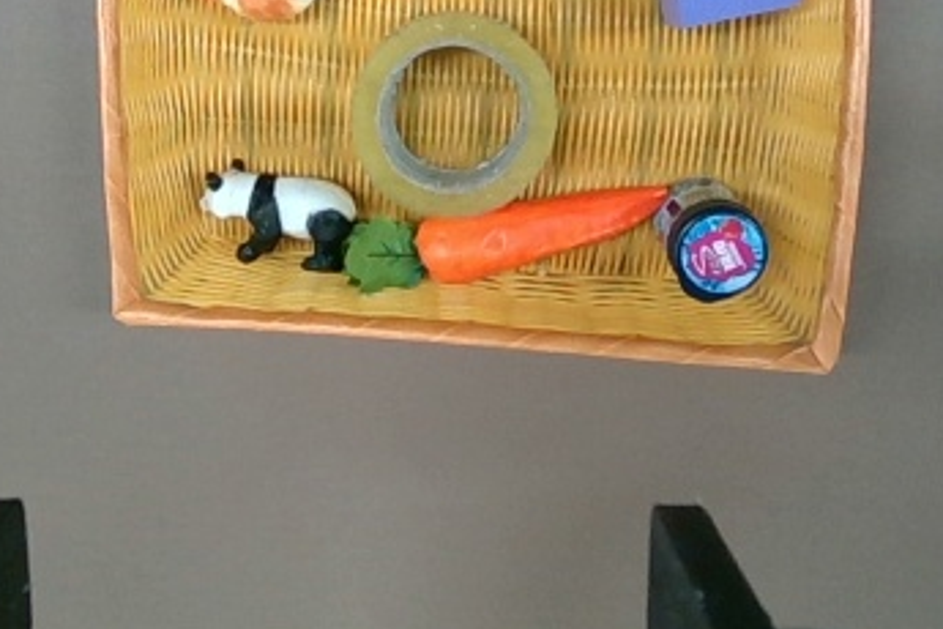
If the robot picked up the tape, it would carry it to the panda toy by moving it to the left in the frame.
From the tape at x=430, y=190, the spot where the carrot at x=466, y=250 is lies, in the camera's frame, 2.0 cm to the right, 3.4 cm down and 0.8 cm forward.
